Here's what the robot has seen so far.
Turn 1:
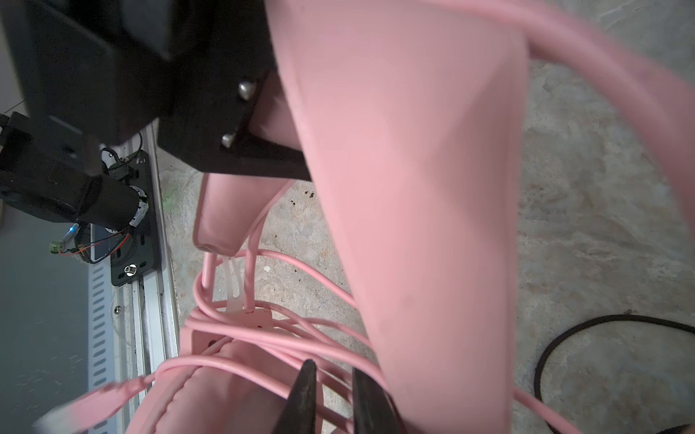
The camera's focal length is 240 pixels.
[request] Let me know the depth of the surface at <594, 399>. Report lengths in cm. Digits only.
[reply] 20.0
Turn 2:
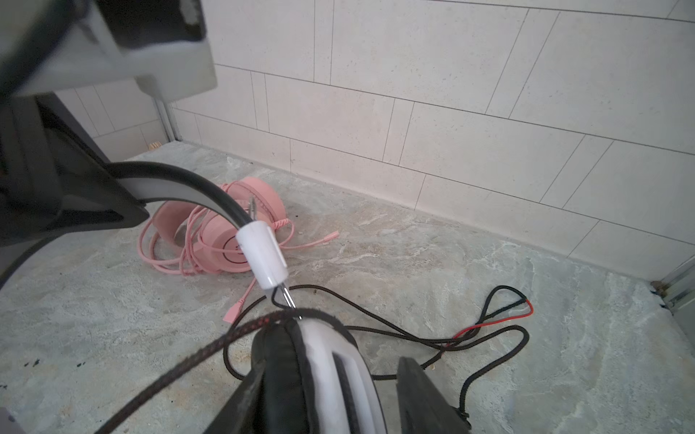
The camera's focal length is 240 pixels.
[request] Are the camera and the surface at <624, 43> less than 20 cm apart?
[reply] nope
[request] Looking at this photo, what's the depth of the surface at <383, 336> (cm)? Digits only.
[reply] 32.3
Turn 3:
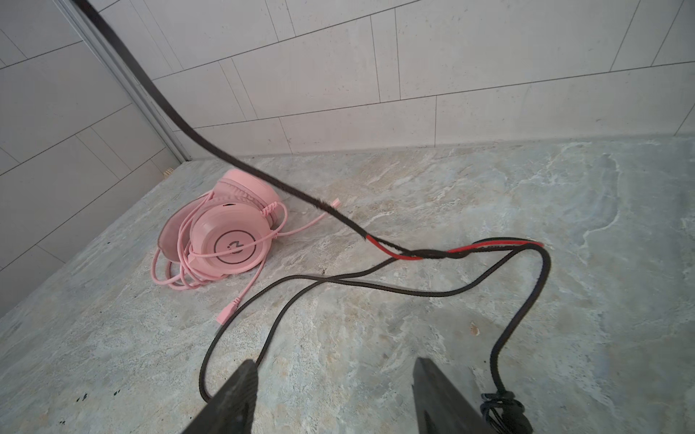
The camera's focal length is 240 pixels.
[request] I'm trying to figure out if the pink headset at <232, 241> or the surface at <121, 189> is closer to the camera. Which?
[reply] pink headset at <232, 241>
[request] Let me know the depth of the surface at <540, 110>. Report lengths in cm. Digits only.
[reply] 37.5
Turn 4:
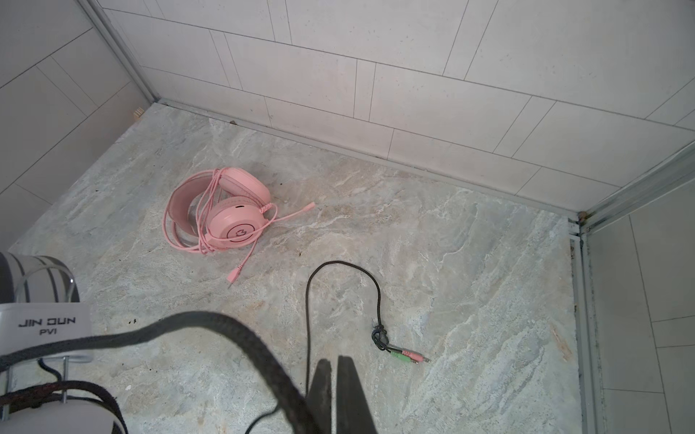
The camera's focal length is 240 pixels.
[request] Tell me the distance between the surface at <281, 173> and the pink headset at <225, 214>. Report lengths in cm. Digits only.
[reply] 20.4
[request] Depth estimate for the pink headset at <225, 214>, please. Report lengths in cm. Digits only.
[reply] 42.9
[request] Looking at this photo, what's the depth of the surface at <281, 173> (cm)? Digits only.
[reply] 59.3
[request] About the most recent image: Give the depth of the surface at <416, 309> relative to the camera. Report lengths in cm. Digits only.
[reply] 44.9
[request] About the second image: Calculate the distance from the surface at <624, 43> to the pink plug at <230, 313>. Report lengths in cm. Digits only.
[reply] 61.9
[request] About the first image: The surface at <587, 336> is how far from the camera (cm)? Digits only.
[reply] 21.2
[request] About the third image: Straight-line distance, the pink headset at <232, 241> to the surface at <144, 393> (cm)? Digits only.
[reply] 18.6
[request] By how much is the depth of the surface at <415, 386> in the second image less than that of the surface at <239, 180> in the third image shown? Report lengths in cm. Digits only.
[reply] 26.8
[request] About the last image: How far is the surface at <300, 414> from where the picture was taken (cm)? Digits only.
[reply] 6.8
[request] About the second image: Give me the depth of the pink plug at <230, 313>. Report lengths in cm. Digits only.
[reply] 32.7
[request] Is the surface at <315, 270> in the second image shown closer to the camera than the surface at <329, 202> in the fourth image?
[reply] yep
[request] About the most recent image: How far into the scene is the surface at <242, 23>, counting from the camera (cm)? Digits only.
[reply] 48.7
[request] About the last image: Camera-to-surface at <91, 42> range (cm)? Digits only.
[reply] 59.8
